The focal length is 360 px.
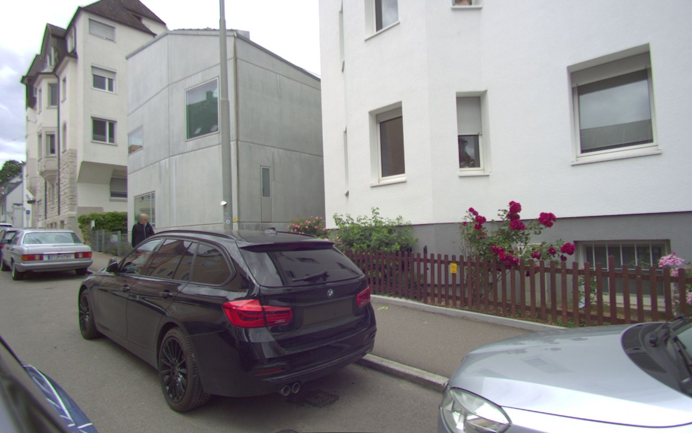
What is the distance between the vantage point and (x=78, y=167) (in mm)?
22395

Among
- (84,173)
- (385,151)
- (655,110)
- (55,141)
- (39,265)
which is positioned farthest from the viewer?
(55,141)

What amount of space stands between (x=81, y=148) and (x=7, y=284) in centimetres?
1539

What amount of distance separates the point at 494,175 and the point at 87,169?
2430 centimetres

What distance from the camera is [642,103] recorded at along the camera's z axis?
19.2 ft

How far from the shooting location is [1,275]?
1135cm

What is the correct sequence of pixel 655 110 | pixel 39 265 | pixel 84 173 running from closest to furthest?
pixel 655 110, pixel 39 265, pixel 84 173

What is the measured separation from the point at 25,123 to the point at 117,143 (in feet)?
51.7

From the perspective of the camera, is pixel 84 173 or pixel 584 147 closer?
pixel 584 147

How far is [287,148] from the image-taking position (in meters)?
14.8

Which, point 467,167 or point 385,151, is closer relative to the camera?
point 467,167

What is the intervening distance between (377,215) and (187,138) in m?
10.4

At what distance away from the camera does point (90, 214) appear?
1973cm

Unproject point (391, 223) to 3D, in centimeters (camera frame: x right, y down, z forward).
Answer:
(103, 15, 734)

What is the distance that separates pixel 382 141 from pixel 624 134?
14.1ft

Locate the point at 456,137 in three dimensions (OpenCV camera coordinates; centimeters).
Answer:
(216, -141, 673)

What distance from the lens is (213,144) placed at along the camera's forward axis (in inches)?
542

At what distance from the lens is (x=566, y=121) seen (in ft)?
19.4

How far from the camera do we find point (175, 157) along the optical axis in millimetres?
14938

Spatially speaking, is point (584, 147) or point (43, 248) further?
point (43, 248)

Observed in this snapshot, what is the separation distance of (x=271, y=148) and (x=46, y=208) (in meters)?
23.3

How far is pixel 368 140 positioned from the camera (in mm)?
7786

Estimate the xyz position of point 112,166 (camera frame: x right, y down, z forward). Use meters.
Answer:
(-14.61, -3.02, 23.02)
